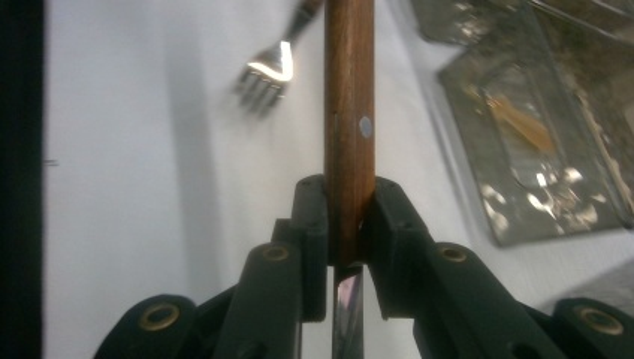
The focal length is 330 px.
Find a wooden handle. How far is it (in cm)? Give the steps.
Location: (349, 169)
Endpoints: (325, 133), (374, 133)
Span in the image = 374 − 325 = 49 px
Real span ≈ 1.3 cm
Distance = focal length × real span ÷ span in the image = 330 × 1.3 ÷ 49 = 8.8 cm
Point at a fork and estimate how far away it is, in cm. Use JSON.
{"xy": [266, 75], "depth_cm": 18.6}
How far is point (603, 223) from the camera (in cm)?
17.6
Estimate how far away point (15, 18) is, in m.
0.136
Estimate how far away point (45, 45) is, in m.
0.138
